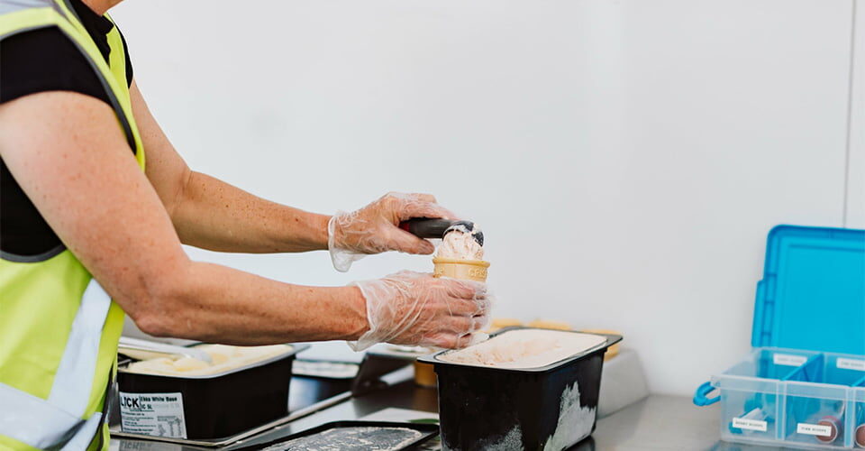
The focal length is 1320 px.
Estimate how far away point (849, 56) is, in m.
1.77
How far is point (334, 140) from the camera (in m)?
2.13
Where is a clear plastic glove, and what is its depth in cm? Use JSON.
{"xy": [423, 310], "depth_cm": 136.8}
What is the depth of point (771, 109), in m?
1.82
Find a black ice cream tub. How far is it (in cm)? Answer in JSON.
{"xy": [205, 399], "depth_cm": 161.0}
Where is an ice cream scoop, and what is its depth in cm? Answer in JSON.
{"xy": [440, 228], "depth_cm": 150.5}
